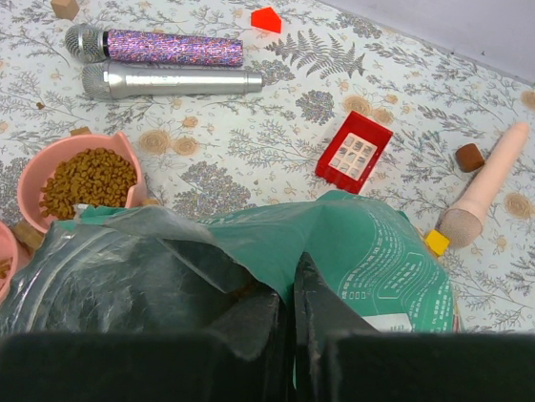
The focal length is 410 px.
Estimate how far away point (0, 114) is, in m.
0.531
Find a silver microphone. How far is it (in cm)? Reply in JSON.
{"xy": [114, 81], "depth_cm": 52.7}
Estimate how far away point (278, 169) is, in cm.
54.3
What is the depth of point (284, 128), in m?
0.572
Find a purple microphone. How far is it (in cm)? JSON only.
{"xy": [95, 44], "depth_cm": 54.9}
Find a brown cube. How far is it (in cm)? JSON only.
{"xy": [468, 156], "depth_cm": 56.1}
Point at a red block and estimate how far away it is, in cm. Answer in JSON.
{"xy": [266, 20], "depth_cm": 63.6}
